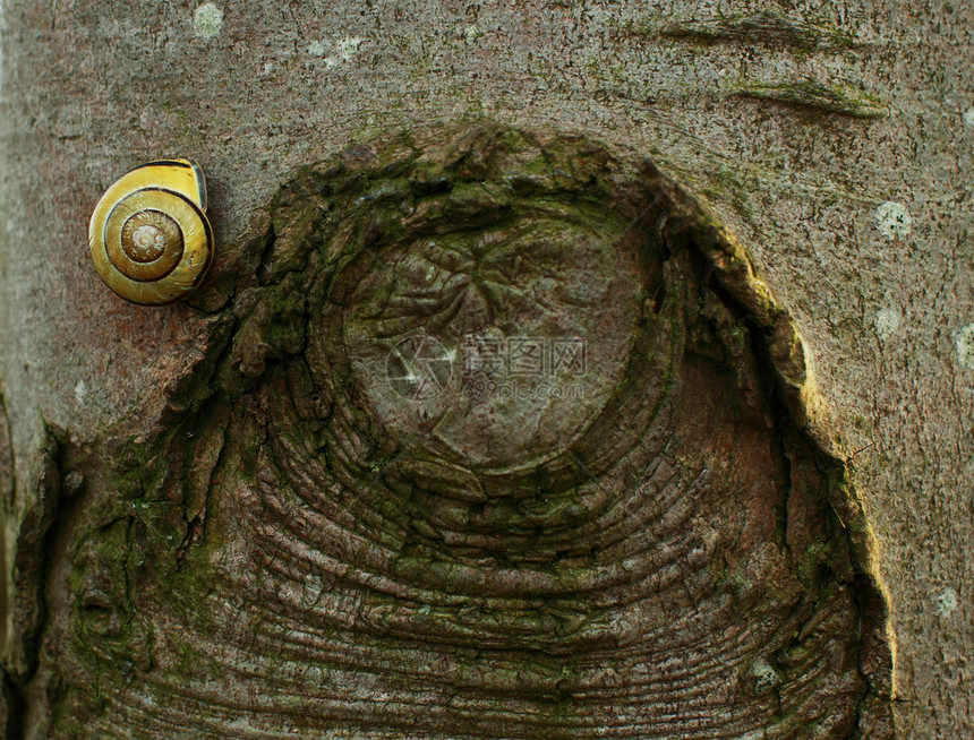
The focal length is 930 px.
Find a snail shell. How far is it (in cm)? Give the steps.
Location: (153, 233)
Opposite edges: (137, 302), (170, 160)
Apparent size = sqrt((170 - 137)**2 + (302 - 160)**2) = 146 px
True size ~ 2.1 cm
Depth = focal length * true size / apparent size = 930 * 2.1 / 146 = 13.4 cm
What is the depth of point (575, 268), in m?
0.13
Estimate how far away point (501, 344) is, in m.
0.13
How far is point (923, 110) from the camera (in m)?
0.14
